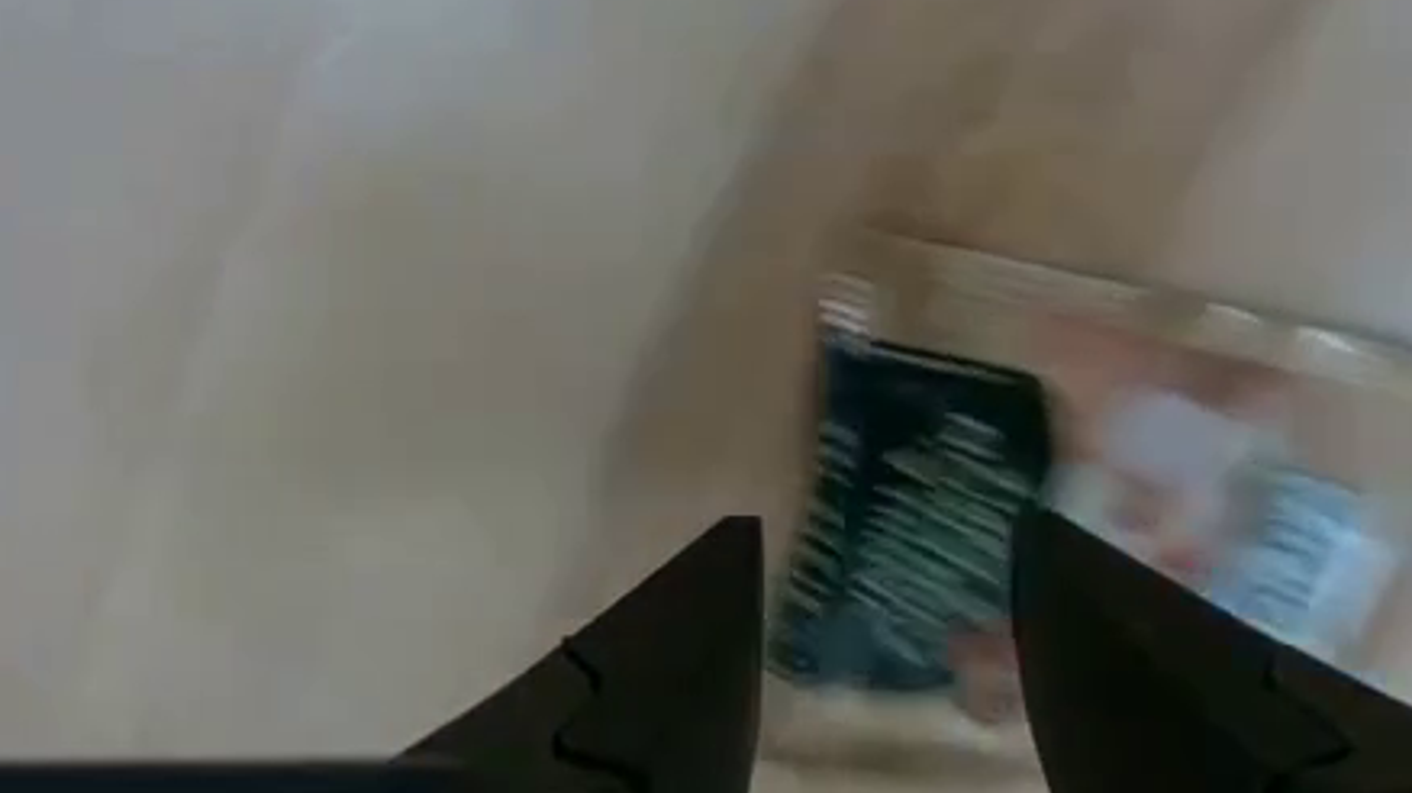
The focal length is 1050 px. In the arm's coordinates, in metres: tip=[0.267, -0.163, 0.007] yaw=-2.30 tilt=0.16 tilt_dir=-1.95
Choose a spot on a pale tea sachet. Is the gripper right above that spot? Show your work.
Pale tea sachet: pixel (1104, 501)
Where the gripper would land: (870, 515)
Offset right in the image ≈ 0.029 m
Offset up in the image ≈ -0.001 m
Image right, in the arm's axes = (cos(yaw), sin(yaw)) = (cos(-2.30), sin(-2.30)) = (-0.666, -0.746)
Image up, in the arm's axes = (-sin(yaw), cos(yaw)) = (0.746, -0.666)
Move = offset right * image right + offset up * image up = 0.029 * (-0.666, -0.746) + (-0.001) * (0.746, -0.666) = (-0.020, -0.021) m
Target = tip + move = (0.267, -0.163) + (-0.020, -0.021) = (0.247, -0.184) m
Length of the move = sqrt((-0.020)^2 + (-0.021)^2) = 0.029 m
Lined up (within 0.02 m)? 0.029 >= 0.02, so no
